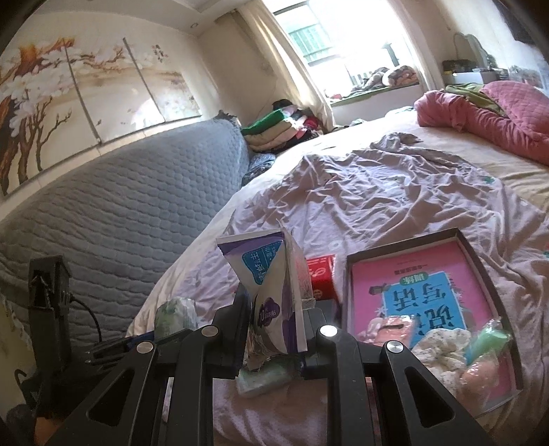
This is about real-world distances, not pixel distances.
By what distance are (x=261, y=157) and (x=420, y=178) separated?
139.2 centimetres

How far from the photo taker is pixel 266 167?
4.869ft

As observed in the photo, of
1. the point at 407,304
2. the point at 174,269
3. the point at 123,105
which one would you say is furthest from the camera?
the point at 123,105

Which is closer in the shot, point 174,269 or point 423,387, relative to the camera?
point 423,387

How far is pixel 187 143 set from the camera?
3.858ft

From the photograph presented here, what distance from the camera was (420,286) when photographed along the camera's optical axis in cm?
26.5

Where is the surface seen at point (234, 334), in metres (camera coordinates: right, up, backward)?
(-0.016, -0.044, -0.077)

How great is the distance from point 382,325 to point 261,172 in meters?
1.344

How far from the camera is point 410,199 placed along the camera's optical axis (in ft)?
1.543

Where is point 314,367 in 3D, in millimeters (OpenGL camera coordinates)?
(14, -51, -63)

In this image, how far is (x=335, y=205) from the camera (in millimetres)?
604

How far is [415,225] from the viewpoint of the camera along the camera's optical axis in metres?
0.374

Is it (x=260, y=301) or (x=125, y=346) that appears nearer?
(x=260, y=301)

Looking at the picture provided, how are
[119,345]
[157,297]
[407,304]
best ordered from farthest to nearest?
1. [157,297]
2. [407,304]
3. [119,345]

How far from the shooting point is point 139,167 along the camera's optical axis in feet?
2.659

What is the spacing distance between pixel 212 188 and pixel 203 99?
4.335ft

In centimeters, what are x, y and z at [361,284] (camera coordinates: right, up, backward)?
(14.3, -9.9, -32.9)

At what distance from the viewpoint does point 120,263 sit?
584mm

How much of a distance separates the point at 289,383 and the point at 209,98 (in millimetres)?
2466

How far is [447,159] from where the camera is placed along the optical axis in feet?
1.665

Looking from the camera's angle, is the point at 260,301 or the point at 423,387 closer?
the point at 423,387

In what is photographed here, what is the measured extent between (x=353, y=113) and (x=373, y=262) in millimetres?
2784

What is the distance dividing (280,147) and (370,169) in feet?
4.227
